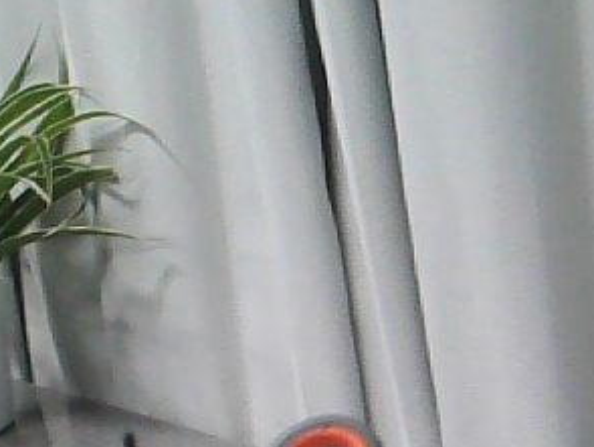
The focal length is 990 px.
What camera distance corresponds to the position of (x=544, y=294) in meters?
0.525

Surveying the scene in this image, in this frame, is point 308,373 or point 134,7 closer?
point 308,373

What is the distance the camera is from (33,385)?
1.134 m

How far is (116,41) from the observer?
32.26 inches

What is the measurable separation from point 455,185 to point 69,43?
17.91 inches

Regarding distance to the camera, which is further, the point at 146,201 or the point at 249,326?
the point at 146,201

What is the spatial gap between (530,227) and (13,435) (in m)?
0.598

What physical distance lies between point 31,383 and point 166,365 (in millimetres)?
335

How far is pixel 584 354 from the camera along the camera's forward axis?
53.0 centimetres

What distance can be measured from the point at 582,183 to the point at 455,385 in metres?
0.141

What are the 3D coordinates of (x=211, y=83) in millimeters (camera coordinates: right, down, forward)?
(-66, -108, 782)

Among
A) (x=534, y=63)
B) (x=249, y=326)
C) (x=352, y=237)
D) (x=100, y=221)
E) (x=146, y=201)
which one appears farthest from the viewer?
(x=100, y=221)

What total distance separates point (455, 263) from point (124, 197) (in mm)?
388

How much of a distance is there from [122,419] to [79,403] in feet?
0.354

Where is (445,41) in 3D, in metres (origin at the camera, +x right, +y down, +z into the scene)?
(0.081, -0.099, 0.537)

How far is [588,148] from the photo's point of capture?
528 mm

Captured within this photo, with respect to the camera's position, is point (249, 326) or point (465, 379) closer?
point (465, 379)

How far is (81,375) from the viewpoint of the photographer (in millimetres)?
1023

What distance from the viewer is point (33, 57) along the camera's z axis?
3.184ft

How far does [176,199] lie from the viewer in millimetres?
804

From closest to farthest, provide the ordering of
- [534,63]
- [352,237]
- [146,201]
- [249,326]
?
[534,63], [352,237], [249,326], [146,201]

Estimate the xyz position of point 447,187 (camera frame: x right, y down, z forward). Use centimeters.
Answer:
(8.5, -2.1, 55.1)

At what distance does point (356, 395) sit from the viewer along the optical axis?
2.191 feet
